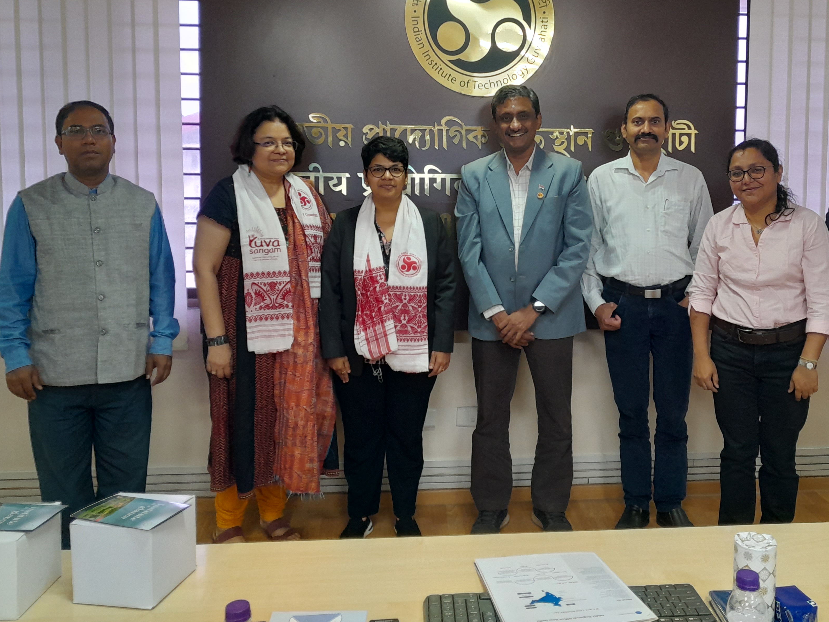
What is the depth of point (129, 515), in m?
1.276
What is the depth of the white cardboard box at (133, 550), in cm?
120.2
